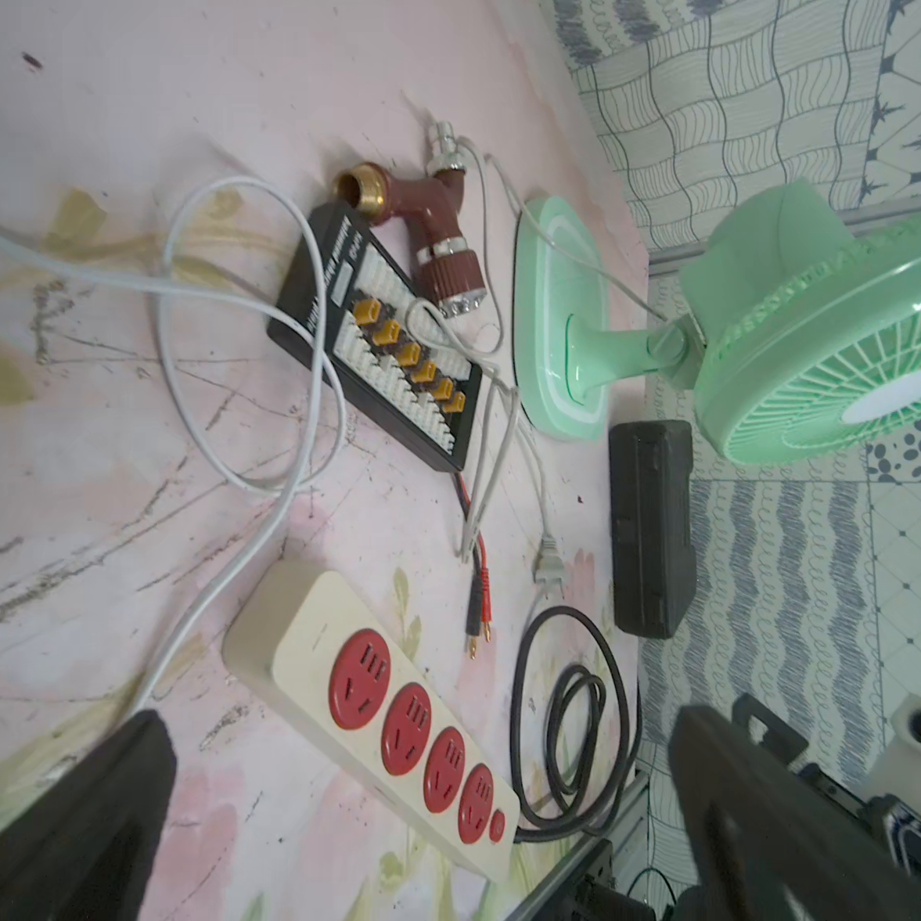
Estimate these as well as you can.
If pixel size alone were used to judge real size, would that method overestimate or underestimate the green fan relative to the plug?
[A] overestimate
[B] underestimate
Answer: A
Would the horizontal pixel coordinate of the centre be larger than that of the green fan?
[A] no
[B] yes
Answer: A
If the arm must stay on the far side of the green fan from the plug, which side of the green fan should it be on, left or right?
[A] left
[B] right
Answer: B
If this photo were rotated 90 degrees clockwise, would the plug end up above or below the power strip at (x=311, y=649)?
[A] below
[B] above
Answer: A
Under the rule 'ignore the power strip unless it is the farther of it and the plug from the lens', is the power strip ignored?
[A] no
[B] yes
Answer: B
